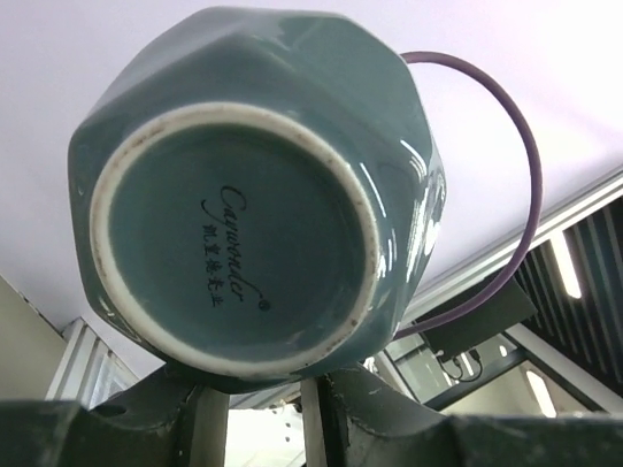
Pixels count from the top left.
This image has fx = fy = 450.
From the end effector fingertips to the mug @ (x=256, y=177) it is 0.075 meters.
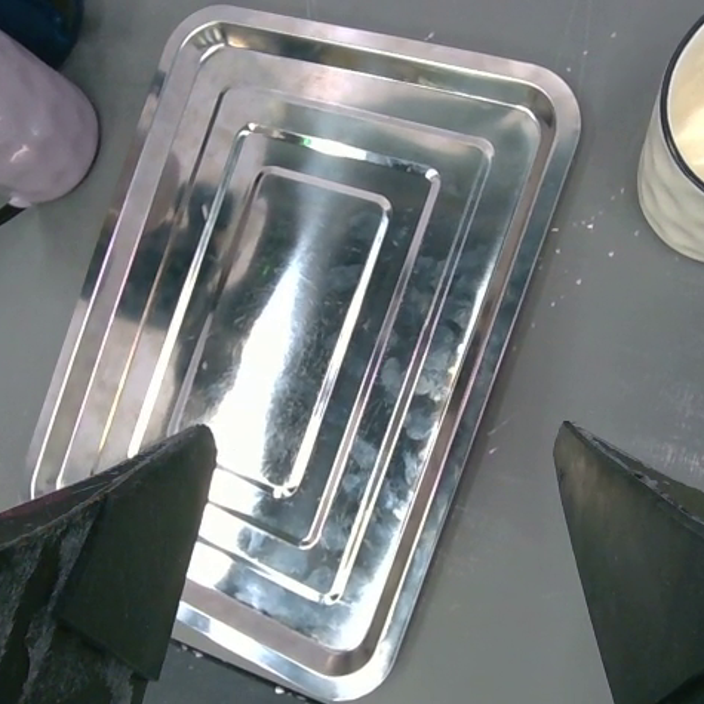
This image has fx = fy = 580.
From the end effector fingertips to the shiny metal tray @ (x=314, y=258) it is 0.205 meters.
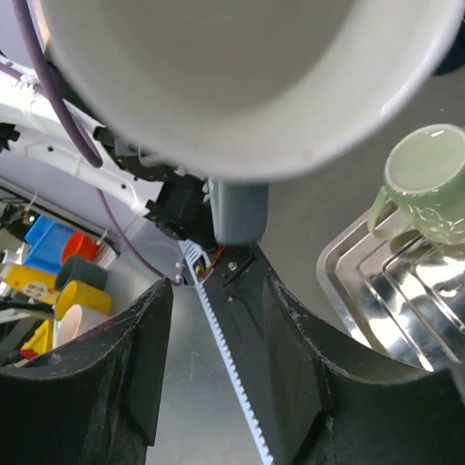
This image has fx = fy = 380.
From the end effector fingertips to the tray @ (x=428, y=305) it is 0.292 meters.
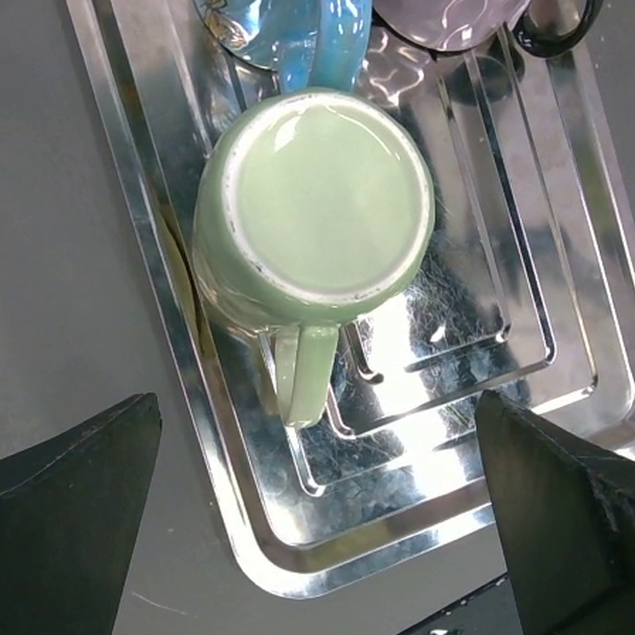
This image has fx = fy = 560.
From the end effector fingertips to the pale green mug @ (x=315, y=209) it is 0.070 meters.
